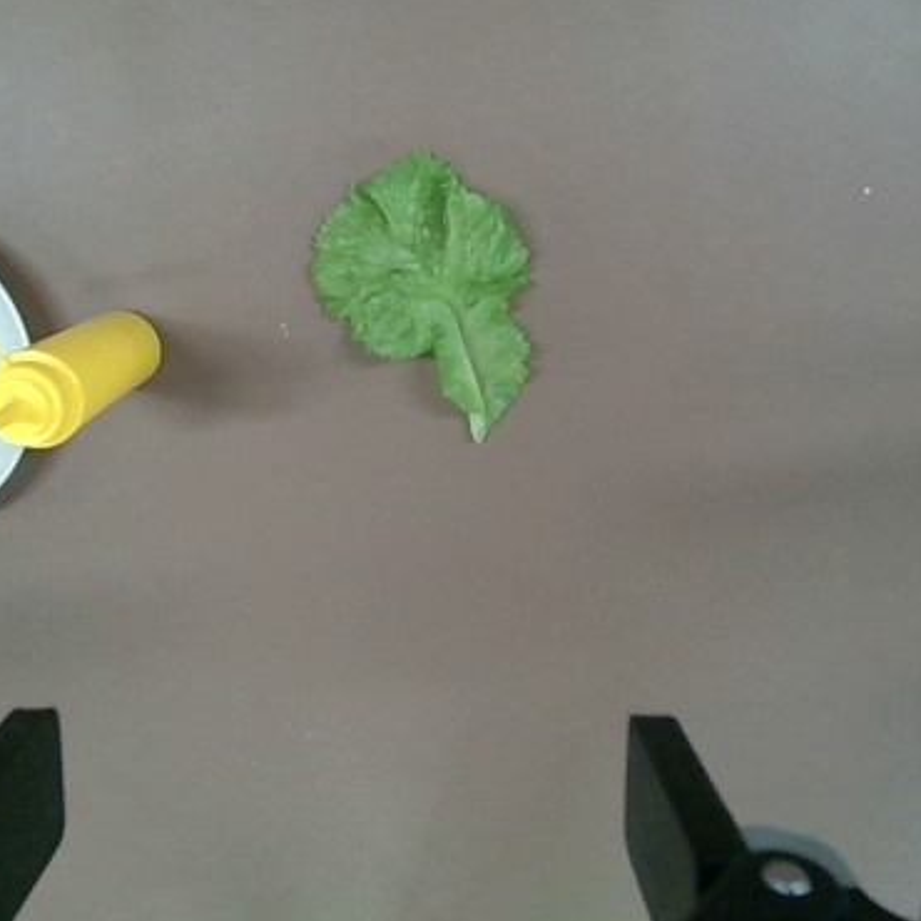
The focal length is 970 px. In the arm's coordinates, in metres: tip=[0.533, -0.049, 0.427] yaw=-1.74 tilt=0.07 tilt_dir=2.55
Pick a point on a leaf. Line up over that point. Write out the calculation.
Leaf: at (419, 265)
Spot straight below the gripper: (412, 358)
Error right in the picture: about 0.004 m
Error up in the picture: about 0.058 m
Picture right, in the arm's axes = (cos(yaw), sin(yaw)) = (cos(-1.74), sin(-1.74)) = (-0.168, -0.986)
Picture up, in the arm's axes = (-sin(yaw), cos(yaw)) = (0.986, -0.168)
Move = error right * picture right + error up * picture up = 0.004 * (-0.168, -0.986) + 0.058 * (0.986, -0.168) = (0.057, -0.014) m
New position = tip + move = (0.533, -0.049) + (0.057, -0.014) = (0.590, -0.063) m
Distance to move = sqrt(0.057^2 + (-0.014)^2) = 0.059 m
Lined up before moving (within 0.02 m)? 0.059 >= 0.02, so no
